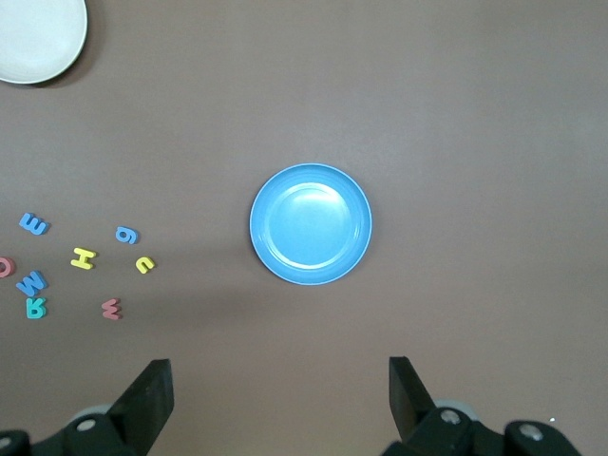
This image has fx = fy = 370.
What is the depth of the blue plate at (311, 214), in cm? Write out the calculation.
True size: about 19.7 cm
Opposite edges: (311, 163), (311, 284)
Apparent size = 284 - 163 = 121 px
Depth = focal length * true size / apparent size = 370 * 19.7 / 121 = 60.2 cm
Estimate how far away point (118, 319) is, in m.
0.61
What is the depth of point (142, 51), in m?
0.58
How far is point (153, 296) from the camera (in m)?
0.61
